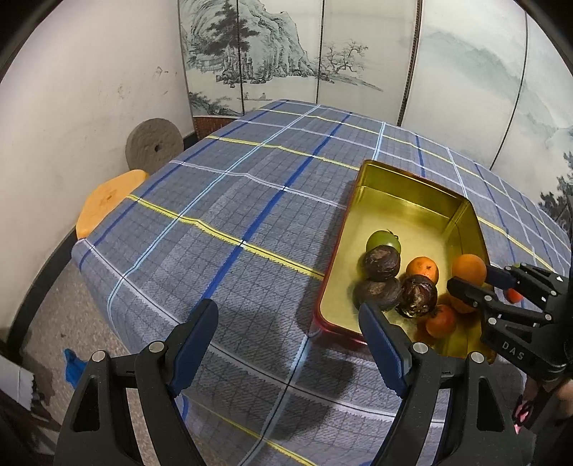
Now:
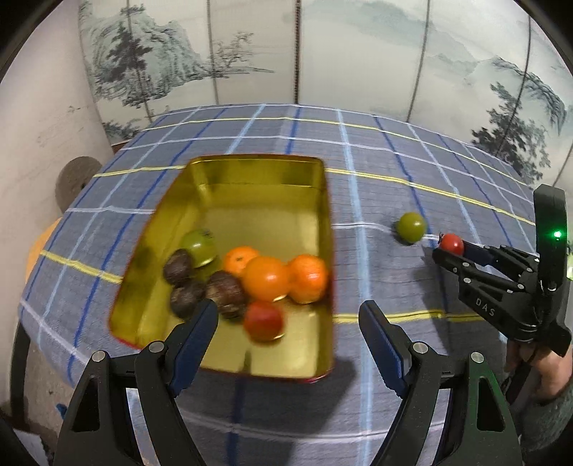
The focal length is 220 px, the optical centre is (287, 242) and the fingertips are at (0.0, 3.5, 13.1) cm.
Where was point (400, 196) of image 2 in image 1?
[501, 244]
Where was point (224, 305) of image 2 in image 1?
[423, 305]
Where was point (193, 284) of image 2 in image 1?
[397, 281]
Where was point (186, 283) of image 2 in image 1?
[390, 279]
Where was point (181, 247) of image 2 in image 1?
[381, 243]
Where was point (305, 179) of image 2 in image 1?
[444, 209]
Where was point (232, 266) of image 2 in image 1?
[425, 272]
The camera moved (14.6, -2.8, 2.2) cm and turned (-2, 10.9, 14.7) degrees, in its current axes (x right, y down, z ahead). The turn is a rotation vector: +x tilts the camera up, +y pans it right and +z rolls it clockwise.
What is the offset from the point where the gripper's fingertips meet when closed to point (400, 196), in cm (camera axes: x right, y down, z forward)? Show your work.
In image 1: (501, 244)
Lens distortion: too large to triangulate
Estimated depth ≈ 28.8 cm
Right of the camera ≈ 16.7 cm
Down from the camera ≈ -6.8 cm
From the fingertips = (right, down, depth) - fingertips = (16.7, -6.8, 28.8) - (0.0, 3.5, 13.1) = (16.7, -10.3, 15.7) cm
Between the fingers? no
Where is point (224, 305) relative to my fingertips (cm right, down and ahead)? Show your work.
In image 1: (423, 305)
Lens distortion: too large to triangulate
Estimated depth ≈ 16.3 cm
Right of the camera ≈ -5.0 cm
Down from the camera ≈ 4.9 cm
From the fingertips = (right, down, depth) - fingertips = (-5.0, 4.9, 16.3) - (0.0, 3.5, 13.1) = (-5.0, 1.4, 3.2) cm
Between the fingers? no
